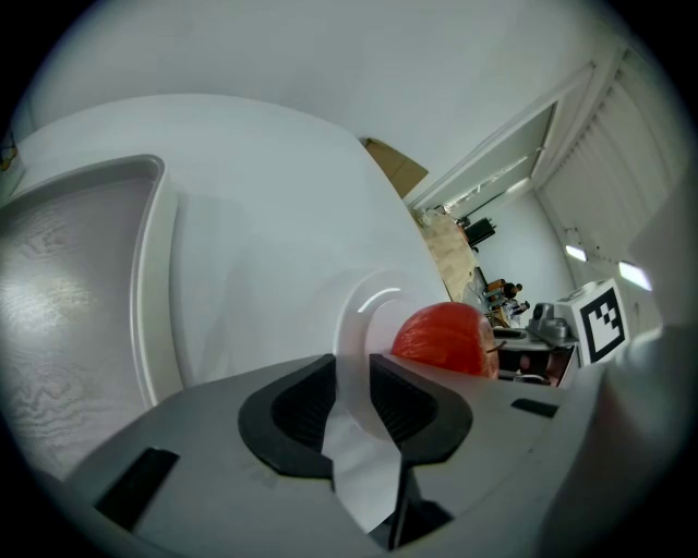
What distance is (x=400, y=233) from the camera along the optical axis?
220 mm

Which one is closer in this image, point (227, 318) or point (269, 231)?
point (227, 318)

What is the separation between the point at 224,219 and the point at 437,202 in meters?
2.431

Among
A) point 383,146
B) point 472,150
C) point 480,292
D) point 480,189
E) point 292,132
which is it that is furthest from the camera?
point 480,292

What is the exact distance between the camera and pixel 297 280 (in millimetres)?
111

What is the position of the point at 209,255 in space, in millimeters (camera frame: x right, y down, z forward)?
(-88, -14, 83)

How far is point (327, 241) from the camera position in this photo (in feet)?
0.461

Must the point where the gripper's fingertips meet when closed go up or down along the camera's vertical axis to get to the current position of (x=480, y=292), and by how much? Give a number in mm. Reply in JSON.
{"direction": "down", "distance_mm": 289}

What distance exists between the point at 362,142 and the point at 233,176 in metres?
0.642

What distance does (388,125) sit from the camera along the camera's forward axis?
1.659 ft

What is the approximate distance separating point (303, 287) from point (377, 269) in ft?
0.255

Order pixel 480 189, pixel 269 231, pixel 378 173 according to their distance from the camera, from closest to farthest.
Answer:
pixel 269 231 < pixel 378 173 < pixel 480 189

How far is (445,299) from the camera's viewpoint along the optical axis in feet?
0.728

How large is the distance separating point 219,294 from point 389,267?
0.151 meters

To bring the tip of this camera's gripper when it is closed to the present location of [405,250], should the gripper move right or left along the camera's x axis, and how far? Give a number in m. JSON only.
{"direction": "right", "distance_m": 0.062}

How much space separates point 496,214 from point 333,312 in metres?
4.575

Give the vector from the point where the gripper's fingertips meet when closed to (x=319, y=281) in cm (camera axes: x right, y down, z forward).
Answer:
(-3.2, -5.0, 1.0)

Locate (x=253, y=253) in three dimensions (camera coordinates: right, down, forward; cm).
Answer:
(-6.6, -1.6, 10.0)

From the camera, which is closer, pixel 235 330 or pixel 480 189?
pixel 235 330

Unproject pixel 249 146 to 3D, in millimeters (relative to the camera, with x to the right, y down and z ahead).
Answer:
(-113, -144, 135)

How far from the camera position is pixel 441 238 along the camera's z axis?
1238 mm

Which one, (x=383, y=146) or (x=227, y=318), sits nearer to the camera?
(x=227, y=318)

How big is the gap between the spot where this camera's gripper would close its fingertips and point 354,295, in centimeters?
4.6

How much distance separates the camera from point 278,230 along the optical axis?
118 millimetres

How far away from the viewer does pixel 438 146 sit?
70.6 centimetres

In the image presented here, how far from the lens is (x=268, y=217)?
11.7cm
